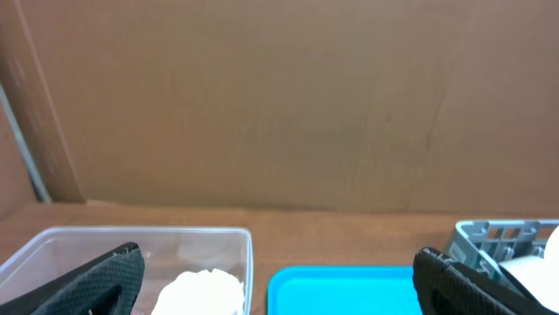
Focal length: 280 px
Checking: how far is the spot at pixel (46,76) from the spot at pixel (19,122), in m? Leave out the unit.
0.142

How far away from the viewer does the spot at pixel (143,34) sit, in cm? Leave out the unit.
52.0

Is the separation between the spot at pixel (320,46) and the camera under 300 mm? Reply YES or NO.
NO.

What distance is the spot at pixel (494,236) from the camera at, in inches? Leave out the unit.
19.6

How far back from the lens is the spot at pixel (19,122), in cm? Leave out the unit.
61.3

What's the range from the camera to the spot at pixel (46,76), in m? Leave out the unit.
0.562

